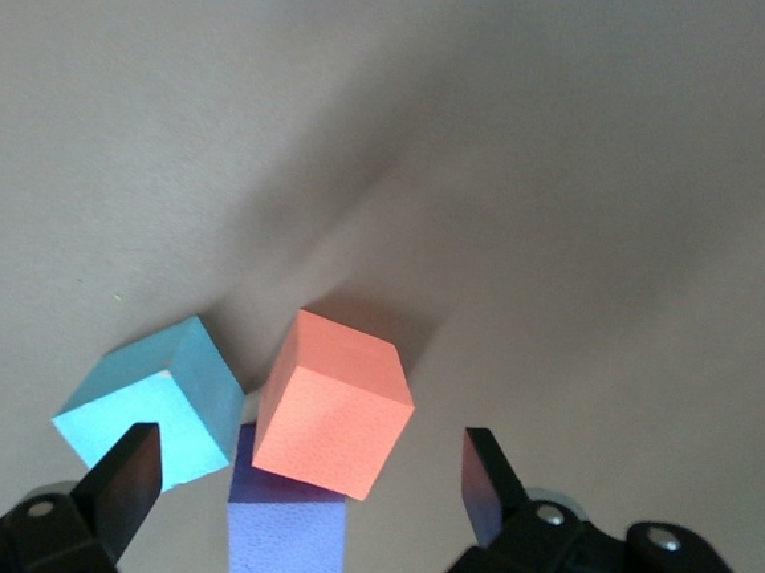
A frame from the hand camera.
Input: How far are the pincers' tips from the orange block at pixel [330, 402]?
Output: 0.070 m
